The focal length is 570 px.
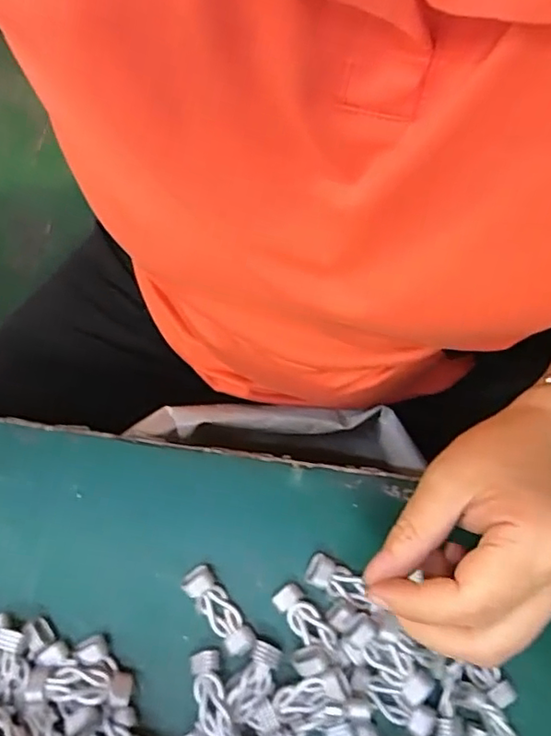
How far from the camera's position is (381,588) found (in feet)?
0.76

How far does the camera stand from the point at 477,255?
21.8 centimetres

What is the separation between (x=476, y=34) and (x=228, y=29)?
7.0 centimetres

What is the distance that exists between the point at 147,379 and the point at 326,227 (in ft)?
1.01

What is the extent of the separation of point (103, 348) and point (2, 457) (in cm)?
19.7

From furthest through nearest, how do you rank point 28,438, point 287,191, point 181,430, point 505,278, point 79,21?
point 181,430 > point 28,438 > point 505,278 > point 287,191 > point 79,21

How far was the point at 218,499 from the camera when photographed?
0.31 m

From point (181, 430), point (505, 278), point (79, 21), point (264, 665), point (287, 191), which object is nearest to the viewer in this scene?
point (79, 21)

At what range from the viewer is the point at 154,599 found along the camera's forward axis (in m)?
0.29

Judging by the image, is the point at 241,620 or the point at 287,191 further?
the point at 241,620

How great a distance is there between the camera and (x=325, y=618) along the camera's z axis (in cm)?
28.1

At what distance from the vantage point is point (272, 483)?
0.31 meters

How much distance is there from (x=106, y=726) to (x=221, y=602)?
0.07 meters

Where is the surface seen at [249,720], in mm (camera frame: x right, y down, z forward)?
(-12, 165, 265)

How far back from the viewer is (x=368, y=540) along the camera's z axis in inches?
11.82

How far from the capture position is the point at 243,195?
0.21 metres

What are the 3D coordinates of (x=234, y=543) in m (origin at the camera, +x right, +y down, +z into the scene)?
(-0.022, 0.093, 0.300)

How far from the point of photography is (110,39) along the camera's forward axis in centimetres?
17.3

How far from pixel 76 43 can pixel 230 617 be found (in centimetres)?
25.4

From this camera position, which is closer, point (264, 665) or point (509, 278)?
point (509, 278)

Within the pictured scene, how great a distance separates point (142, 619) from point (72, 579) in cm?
4.2

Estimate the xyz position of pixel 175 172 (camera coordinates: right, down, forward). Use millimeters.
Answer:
(-37, -72, 209)

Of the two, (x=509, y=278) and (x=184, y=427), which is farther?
(x=184, y=427)
